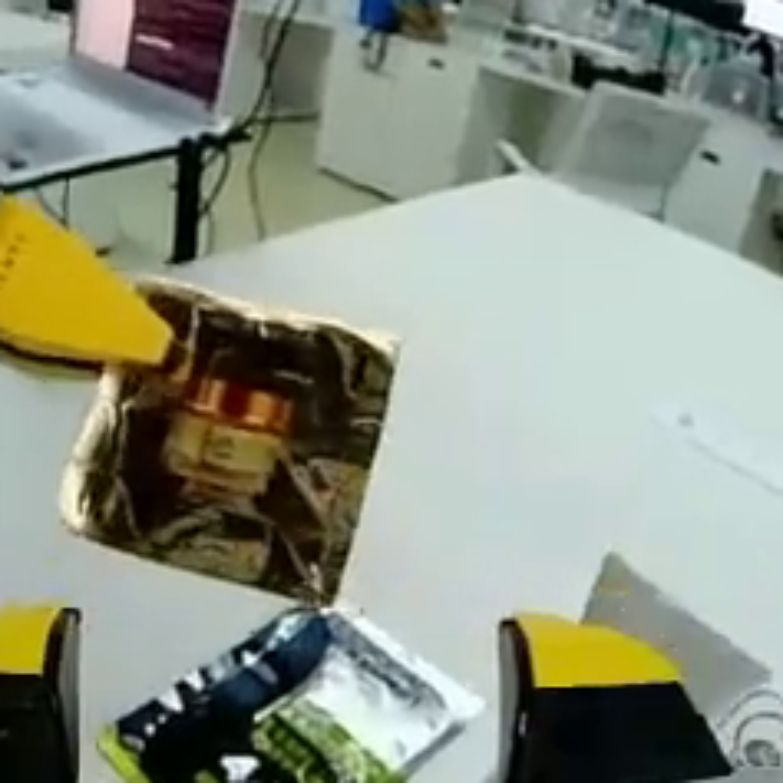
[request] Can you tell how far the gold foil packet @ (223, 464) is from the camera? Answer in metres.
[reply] Approximately 0.150 metres.
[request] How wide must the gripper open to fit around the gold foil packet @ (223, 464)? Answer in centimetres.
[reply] Around 6.3 centimetres across.
